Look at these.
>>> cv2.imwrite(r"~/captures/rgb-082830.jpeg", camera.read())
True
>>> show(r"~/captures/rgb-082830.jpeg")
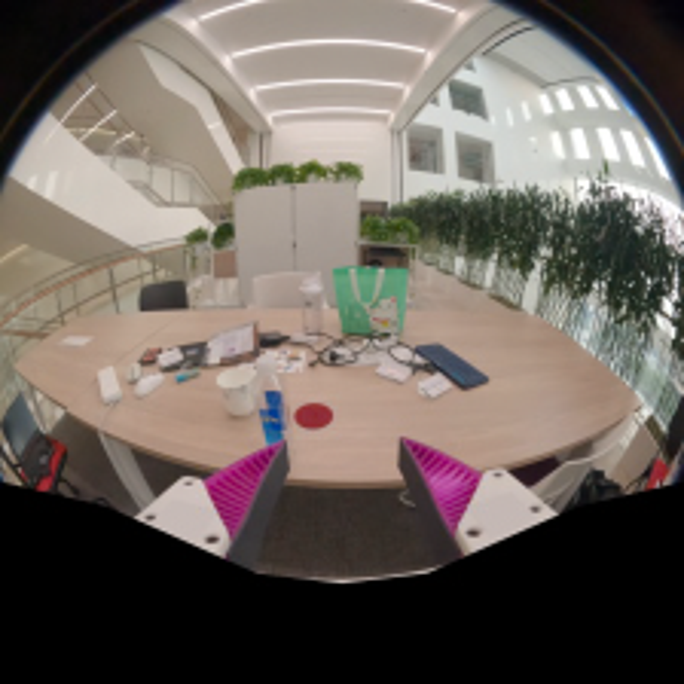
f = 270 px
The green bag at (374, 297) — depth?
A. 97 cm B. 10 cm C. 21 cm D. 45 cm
A.

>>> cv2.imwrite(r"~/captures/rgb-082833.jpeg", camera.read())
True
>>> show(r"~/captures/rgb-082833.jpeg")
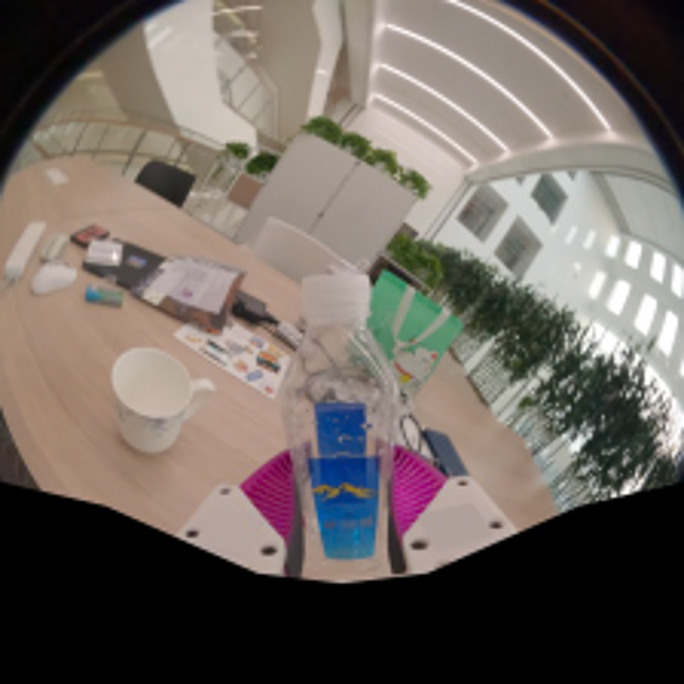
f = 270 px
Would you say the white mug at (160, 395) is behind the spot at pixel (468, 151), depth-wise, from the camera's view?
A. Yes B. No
B.

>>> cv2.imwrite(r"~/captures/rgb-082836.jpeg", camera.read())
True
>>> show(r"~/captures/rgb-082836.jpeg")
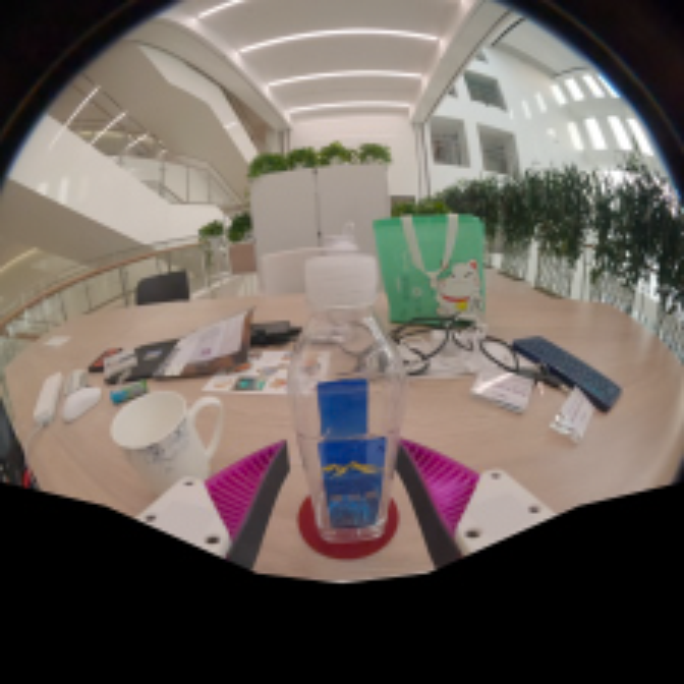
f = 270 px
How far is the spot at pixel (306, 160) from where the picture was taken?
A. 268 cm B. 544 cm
A.

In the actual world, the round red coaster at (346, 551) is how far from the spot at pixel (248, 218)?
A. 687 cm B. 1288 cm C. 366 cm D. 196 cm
C.

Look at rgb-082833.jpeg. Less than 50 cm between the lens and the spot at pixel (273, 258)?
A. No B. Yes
A.

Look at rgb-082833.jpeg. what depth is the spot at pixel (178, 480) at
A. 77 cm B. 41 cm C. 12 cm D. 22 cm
D.

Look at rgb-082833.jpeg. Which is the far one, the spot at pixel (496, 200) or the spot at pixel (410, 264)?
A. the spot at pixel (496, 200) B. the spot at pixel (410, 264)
A.

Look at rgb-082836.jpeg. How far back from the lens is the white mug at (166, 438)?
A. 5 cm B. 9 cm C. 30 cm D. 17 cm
D.

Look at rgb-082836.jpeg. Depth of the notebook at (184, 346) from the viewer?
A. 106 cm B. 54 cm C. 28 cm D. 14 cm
B.

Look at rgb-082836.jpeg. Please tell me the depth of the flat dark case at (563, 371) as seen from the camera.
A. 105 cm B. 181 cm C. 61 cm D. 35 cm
D.

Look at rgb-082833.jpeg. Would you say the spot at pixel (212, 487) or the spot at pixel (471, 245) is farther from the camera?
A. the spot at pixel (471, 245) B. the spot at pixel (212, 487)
A.

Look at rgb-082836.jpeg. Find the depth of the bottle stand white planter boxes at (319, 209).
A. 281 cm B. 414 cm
A.

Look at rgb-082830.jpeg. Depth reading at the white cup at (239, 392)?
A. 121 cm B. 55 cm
B.

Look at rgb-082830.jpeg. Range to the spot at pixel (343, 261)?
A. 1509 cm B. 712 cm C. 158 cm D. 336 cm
D.

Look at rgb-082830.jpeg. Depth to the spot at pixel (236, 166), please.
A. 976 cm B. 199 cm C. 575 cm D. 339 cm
C.

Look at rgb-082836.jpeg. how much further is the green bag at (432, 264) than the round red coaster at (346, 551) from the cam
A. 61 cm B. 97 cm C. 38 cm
C.

